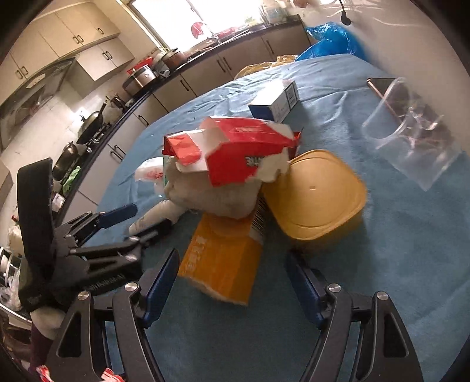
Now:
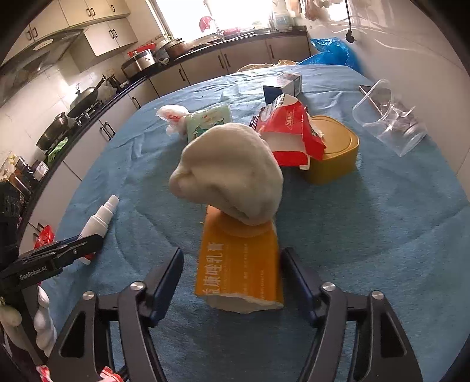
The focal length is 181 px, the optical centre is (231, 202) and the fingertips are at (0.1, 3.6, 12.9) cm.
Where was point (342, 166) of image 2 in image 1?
[343, 231]
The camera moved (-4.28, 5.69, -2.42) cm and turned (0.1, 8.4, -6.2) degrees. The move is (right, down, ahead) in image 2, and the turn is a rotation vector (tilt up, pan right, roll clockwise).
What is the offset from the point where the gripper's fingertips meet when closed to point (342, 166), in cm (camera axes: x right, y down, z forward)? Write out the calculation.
Match in image 1: (343, 231)
Lens distortion: too large to triangulate
Estimated depth ≈ 13.4 cm
Right of the camera ≈ 9.6 cm
Down from the camera ≈ -3.2 cm
Offset = (right, down, depth) - fingertips = (9.6, -3.2, 13.4) - (0.1, 3.6, 12.9) = (9.5, -6.8, 0.5) cm
Between the fingers? no
